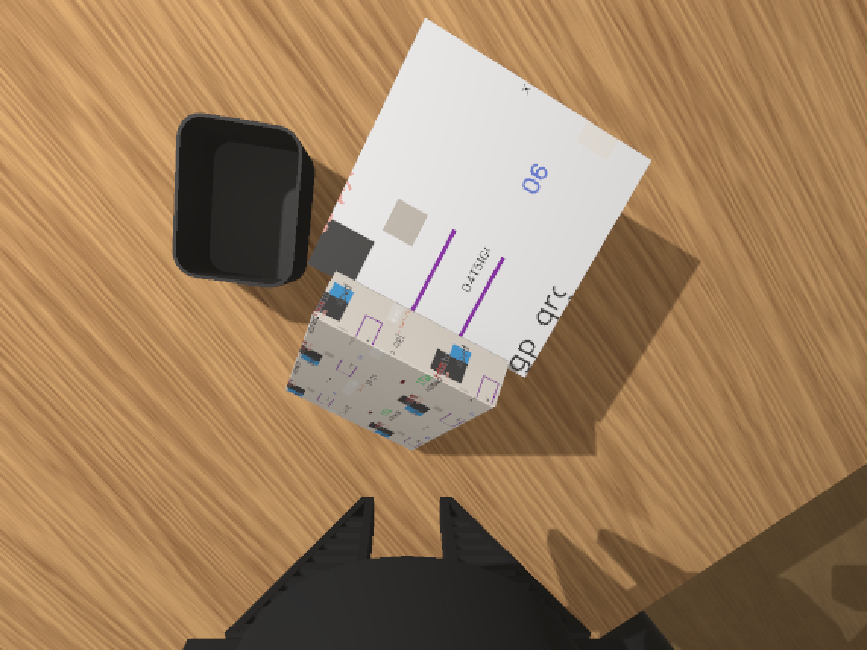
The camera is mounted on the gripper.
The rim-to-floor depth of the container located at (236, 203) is 1.9 inches.
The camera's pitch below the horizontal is 80°.
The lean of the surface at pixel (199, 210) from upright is 0°.
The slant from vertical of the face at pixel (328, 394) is 35°.
